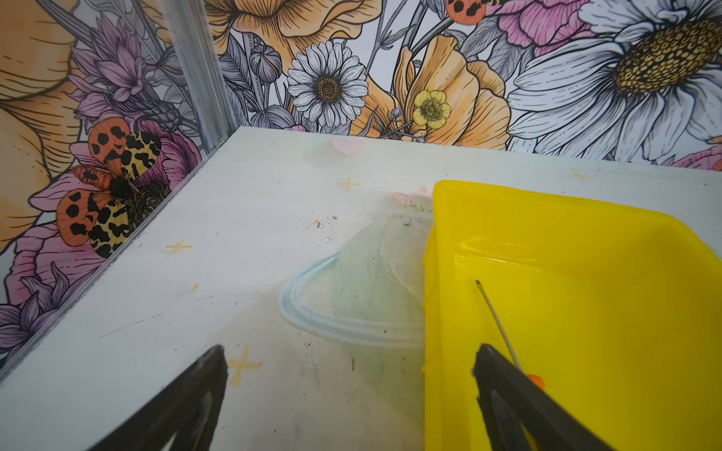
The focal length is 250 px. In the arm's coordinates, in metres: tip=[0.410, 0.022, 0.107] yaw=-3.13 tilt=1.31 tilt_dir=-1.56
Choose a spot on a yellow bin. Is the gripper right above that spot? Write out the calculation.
Yellow bin: pixel (600, 277)
Going straight down, the gripper lands at: (346, 428)
Gap right in the picture ≈ 0.221 m
Gap up in the picture ≈ 0.095 m
Picture right, in the arm's axes = (cos(yaw), sin(yaw)) = (cos(-3.13), sin(-3.13)) = (-1.000, -0.012)
Picture up, in the arm's axes = (-sin(yaw), cos(yaw)) = (0.012, -1.000)
Move = gap right * picture right + gap up * picture up = 0.221 * (-1.000, -0.012) + 0.095 * (0.012, -1.000) = (-0.220, -0.098) m
Goal = tip + move = (0.410, 0.022) + (-0.220, -0.098) = (0.190, -0.076) m
Distance to move = sqrt((-0.220)^2 + (-0.098)^2) = 0.241 m
Lined up (within 0.02 m)? 0.241 >= 0.02, so no
